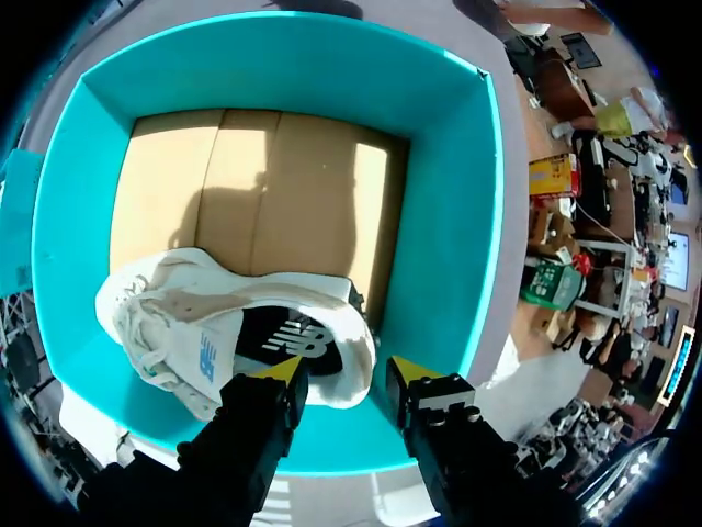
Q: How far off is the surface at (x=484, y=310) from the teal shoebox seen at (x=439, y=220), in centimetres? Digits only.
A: 8.1
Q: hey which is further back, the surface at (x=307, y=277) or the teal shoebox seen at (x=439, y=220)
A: surface at (x=307, y=277)
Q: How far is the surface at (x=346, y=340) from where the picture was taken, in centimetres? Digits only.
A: 13.7
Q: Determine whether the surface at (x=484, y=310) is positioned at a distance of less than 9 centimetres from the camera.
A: no
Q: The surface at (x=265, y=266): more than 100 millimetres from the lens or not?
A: yes
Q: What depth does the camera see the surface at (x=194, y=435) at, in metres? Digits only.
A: 0.110
